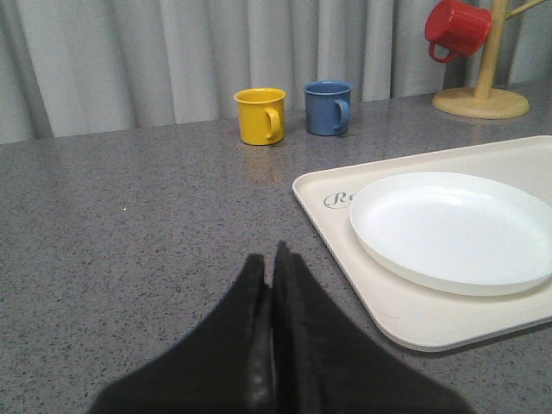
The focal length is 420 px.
**How much distance separates the camera from the spot at pixel x=226, y=210 (centimetres)? Answer in a sentence.**
Looking through the camera, the spot at pixel x=226, y=210 is about 46.6 cm away.

**Could you check which is nearer to the camera, the spot at pixel x=178, y=108 or the spot at pixel x=305, y=283? Answer in a sentence.**
Between the spot at pixel x=178, y=108 and the spot at pixel x=305, y=283, the one that comes first in depth is the spot at pixel x=305, y=283.

**Estimate, in the real 3D scene, the distance from the spot at pixel x=86, y=43 to the spot at pixel x=305, y=283. Report lengths in centimetres. Answer in a sentence.**
The spot at pixel x=86, y=43 and the spot at pixel x=305, y=283 sit about 67.2 cm from each other.

**How far is the spot at pixel x=86, y=43 from where the picture was taken (centimetres)? Answer in a sentence.**
From where the picture was taken, the spot at pixel x=86, y=43 is about 65.1 cm away.

